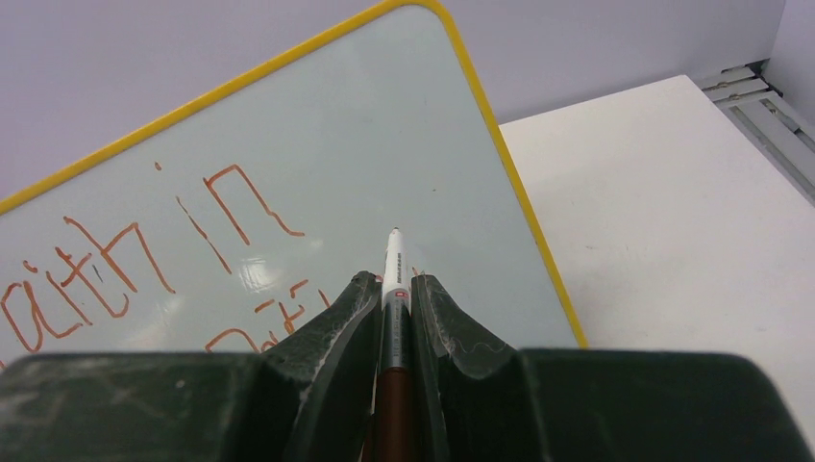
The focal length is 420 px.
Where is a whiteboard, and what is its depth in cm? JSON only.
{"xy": [185, 247], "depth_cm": 23.9}
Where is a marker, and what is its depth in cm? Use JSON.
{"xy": [394, 442], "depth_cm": 8.4}
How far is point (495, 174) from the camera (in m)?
0.250
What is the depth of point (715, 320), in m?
0.313
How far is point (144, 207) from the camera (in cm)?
23.0
